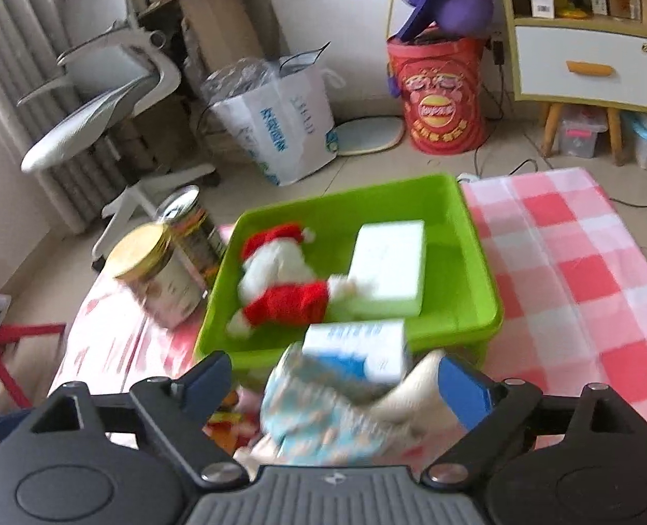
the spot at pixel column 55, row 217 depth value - 1443 millimeters
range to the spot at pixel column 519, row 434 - 69 millimeters
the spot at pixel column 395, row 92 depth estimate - 1052 millimeters
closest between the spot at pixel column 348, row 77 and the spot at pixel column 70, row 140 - the spot at pixel column 70, row 140
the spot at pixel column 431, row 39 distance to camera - 880 millimeters
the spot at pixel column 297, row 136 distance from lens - 1136 millimeters
